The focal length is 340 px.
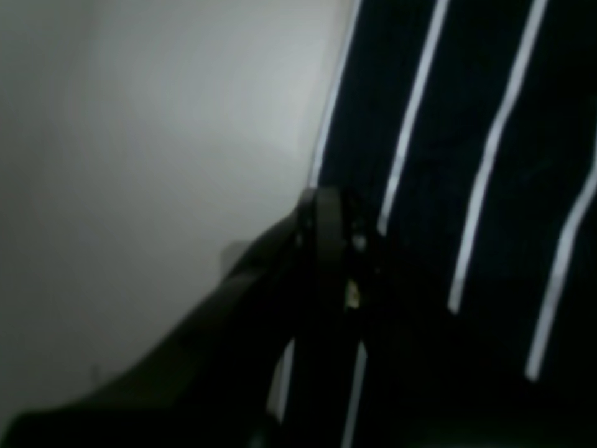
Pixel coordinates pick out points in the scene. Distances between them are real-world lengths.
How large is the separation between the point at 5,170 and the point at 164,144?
0.089m

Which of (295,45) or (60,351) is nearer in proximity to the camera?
(295,45)

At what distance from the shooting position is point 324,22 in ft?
0.326

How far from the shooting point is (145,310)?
5.20 inches

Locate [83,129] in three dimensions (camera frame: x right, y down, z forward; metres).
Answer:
(-0.082, -0.036, 0.137)

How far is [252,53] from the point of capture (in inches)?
4.23

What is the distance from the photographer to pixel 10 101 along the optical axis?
6.03 inches

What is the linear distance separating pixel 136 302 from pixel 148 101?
0.074 meters

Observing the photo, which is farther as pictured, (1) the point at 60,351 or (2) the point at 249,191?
(1) the point at 60,351

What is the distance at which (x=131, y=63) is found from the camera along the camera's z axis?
125mm

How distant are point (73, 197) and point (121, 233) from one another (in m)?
0.028

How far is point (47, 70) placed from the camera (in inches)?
5.62

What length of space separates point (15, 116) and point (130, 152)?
67mm

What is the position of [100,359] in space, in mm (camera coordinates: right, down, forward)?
(-80, 56, 144)

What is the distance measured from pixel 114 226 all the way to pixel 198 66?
67 mm

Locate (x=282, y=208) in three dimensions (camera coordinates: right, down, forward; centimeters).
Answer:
(-0.5, -0.5, 10.7)

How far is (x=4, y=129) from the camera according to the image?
0.511 feet

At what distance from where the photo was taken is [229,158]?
0.370 ft

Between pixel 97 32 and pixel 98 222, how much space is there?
0.070 metres

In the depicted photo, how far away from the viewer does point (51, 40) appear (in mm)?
141
